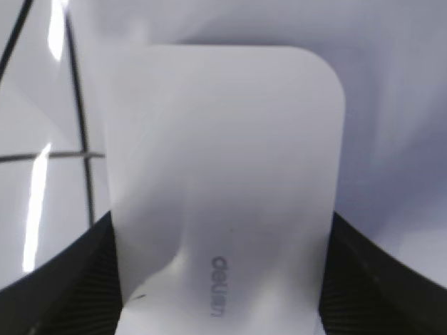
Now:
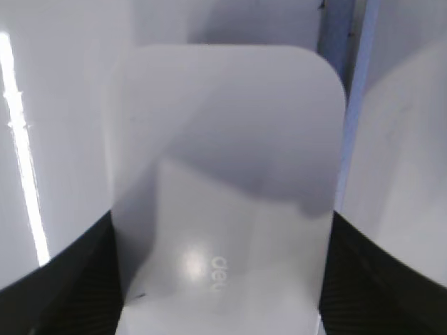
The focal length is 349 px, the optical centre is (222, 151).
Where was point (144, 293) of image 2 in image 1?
moved
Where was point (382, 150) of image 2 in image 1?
out of view
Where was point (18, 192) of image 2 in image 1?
out of view
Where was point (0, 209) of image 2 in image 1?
out of view
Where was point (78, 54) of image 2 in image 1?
out of view
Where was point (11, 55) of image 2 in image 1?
out of view
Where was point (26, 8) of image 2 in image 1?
out of view
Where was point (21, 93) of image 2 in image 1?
out of view
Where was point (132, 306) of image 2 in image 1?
moved
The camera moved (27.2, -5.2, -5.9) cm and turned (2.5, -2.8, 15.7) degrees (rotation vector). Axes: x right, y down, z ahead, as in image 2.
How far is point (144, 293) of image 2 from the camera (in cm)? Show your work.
Same point in image 1: it moved, so can't triangulate
Estimated depth ≈ 10.7 cm
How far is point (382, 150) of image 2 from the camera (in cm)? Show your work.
Same point in image 1: out of view, so can't triangulate
Estimated depth ≈ 14.8 cm
